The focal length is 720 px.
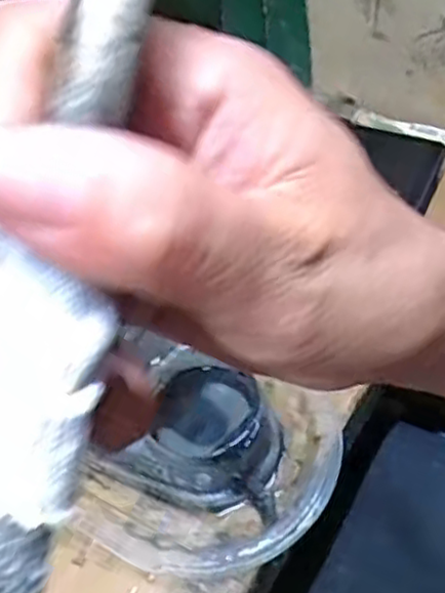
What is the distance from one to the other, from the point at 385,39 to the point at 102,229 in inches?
20.14

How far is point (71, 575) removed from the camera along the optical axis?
1.275ft

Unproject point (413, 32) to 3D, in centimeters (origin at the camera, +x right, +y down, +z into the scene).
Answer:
(14.5, -19.9, 54.1)

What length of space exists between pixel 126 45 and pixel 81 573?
339mm

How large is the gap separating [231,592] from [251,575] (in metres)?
0.014

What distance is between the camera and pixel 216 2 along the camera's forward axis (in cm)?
61.0

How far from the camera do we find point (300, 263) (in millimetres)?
126

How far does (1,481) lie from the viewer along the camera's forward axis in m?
0.109

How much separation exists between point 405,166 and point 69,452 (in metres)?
0.501

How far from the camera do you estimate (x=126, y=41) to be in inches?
4.44

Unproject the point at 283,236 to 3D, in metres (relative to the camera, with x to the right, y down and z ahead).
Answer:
(0.011, -0.010, 0.123)

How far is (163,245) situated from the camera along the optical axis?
0.106 metres

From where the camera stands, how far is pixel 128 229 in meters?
0.105

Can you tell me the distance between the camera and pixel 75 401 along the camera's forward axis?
0.111 metres

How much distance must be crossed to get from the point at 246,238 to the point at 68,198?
2.9 cm

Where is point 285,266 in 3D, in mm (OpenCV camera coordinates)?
(11, -5, 124)

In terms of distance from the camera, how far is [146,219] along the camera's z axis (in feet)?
0.344
